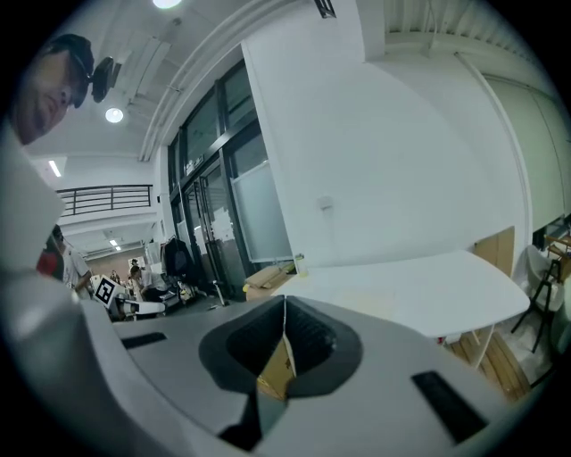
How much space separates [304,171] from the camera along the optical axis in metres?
1.036

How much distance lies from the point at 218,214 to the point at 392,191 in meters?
2.330

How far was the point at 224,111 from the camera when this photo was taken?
1.969 metres

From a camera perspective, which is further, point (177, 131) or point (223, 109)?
point (177, 131)

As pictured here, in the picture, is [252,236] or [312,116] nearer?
[312,116]

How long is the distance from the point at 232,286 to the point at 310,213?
200.7 centimetres

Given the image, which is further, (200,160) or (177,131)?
(177,131)

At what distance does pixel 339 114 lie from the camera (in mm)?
830

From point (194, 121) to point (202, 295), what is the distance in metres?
4.476

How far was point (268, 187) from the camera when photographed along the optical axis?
64.05 inches

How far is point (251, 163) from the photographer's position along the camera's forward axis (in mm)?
1811

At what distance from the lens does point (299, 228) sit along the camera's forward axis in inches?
44.36

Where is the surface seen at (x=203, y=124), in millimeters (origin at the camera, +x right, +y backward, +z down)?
(-1967, -2406, -2468)

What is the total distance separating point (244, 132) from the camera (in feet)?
5.424

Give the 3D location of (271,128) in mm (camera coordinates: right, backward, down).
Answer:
(-149, -1116, -971)

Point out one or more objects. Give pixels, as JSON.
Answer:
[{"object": "table ahead", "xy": [418, 286]}]

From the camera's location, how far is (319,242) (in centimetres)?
106.0

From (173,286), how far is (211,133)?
3.382 metres
